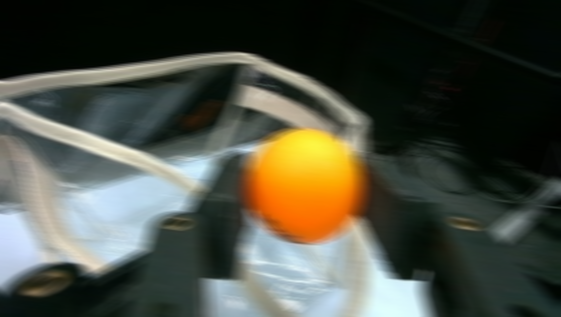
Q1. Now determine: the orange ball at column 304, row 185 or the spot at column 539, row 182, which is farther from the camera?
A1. spot at column 539, row 182

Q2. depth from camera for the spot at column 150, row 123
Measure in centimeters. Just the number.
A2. 28.5

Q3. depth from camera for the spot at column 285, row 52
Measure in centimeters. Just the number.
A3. 123.5

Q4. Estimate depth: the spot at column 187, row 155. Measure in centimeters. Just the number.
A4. 35.5

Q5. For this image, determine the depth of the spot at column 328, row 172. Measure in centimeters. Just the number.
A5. 7.5

